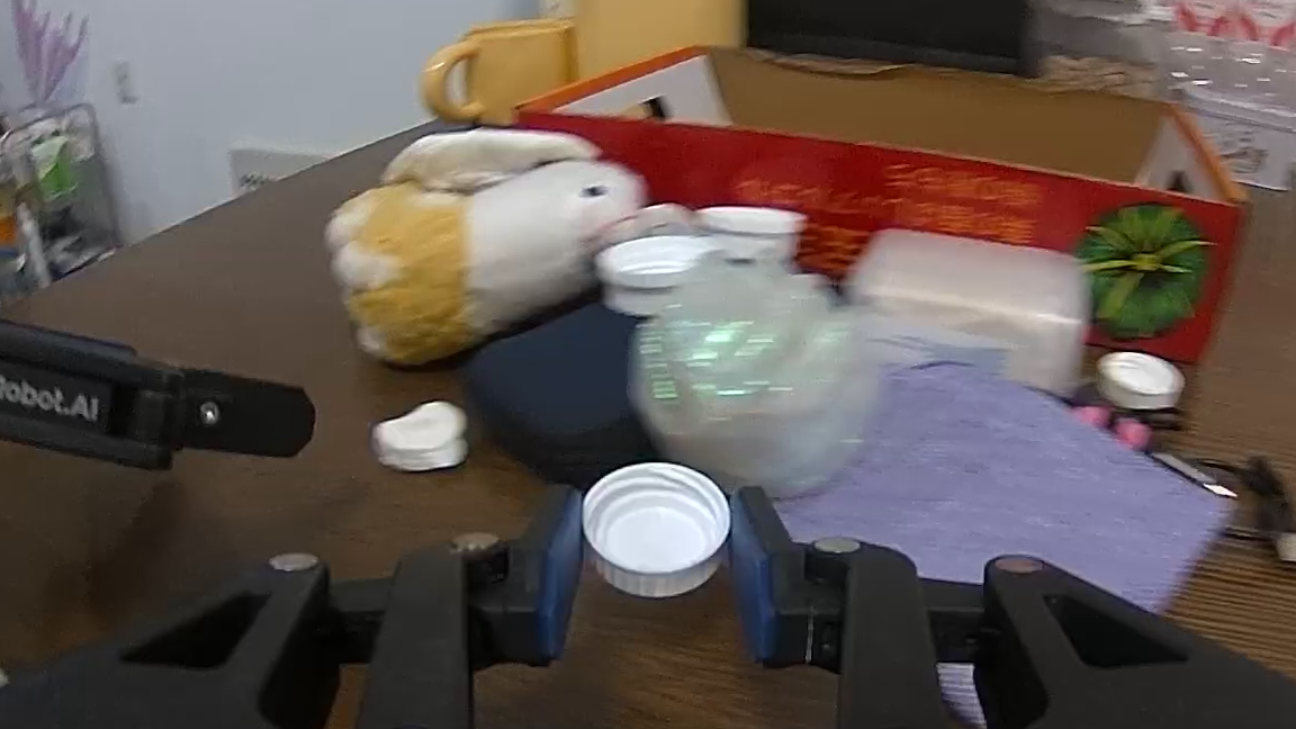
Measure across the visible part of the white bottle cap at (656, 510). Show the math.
True size: about 2.1 cm
Opposite edges: (656, 462), (656, 599)
Apparent size = 599 - 462 = 137 px
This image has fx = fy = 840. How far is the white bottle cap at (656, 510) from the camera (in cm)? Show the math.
Distance from the camera = focal length * true size / apparent size = 840 * 2.1 / 137 = 12.9 cm
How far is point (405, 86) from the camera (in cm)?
106.8
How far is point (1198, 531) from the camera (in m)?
0.182
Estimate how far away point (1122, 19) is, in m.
0.534
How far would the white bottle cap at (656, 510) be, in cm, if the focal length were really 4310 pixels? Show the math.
Distance from the camera = focal length * true size / apparent size = 4310 * 2.1 / 137 = 66.1 cm
